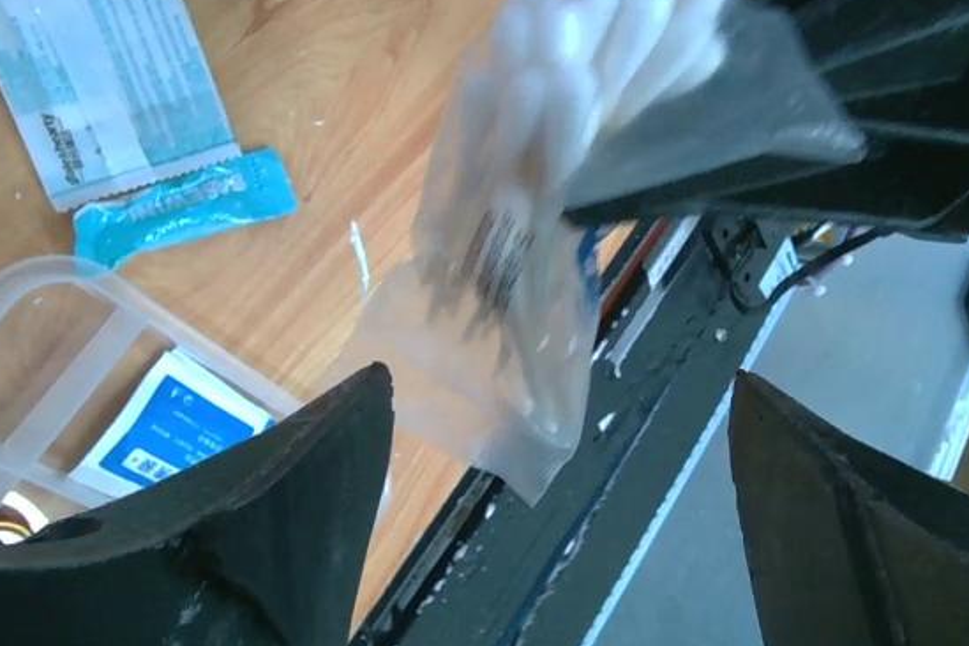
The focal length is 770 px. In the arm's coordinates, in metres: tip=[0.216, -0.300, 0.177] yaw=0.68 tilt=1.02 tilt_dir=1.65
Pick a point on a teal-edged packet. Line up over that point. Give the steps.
Teal-edged packet: pixel (235, 195)
Where the gripper would land: (234, 296)
Error right in the picture ~ 0.000 m
Error up in the picture ~ 0.036 m
Picture right, in the arm's axes = (cos(yaw), sin(yaw)) = (cos(0.68), sin(0.68)) = (0.778, 0.629)
Picture up, in the arm's axes = (-sin(yaw), cos(yaw)) = (-0.629, 0.778)
Move = error right * picture right + error up * picture up = 0.000 * (0.778, 0.629) + 0.036 * (-0.629, 0.778) = (-0.023, 0.028) m
New position = tip + move = (0.216, -0.300) + (-0.023, 0.028) = (0.193, -0.272) m
Distance to move = sqrt((-0.023)**2 + 0.028**2) = 0.036 m
Already lined up (within 0.02 m)? 0.036 >= 0.02, so no
